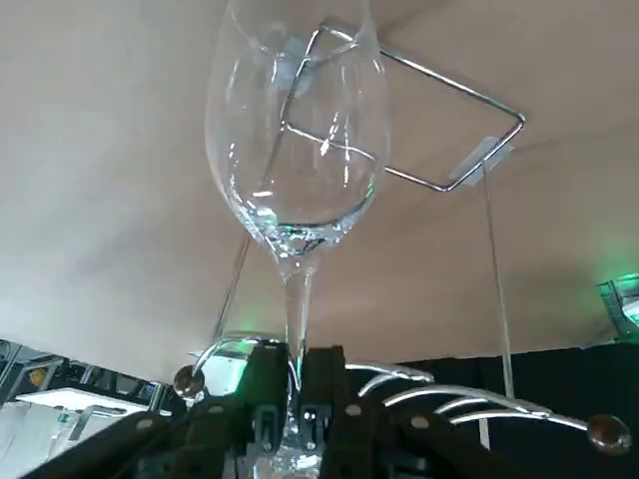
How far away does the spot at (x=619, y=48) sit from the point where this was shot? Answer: 27.9 centimetres from the camera.
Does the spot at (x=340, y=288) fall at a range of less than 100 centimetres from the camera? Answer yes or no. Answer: yes
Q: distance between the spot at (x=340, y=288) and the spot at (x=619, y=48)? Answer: Roughly 47.3 centimetres.
